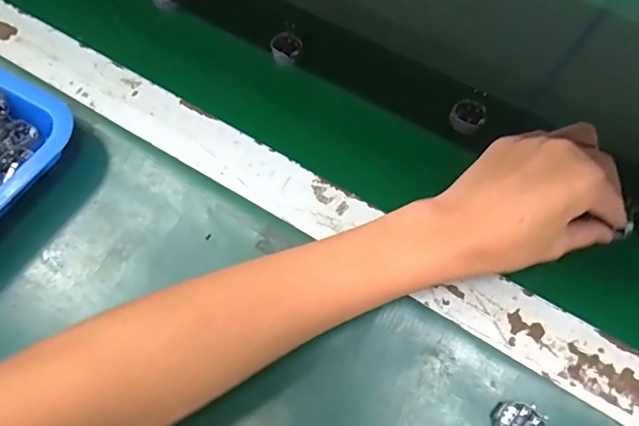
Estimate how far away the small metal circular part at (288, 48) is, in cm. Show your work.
Edges: (286, 31), (286, 65)
Physical size ≈ 3.1 cm
Size in the image = 65 - 31 = 34 px
Focal length ≈ 480 px
Distance = focal length · physical size / size in the image = 480 · 3.1 / 34 = 43.8 cm
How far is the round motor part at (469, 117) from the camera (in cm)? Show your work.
Edges: (448, 117), (486, 117)
Physical size ≈ 3.1 cm
Size in the image = 486 - 448 = 38 px
Distance = focal length · physical size / size in the image = 480 · 3.1 / 38 = 39.2 cm
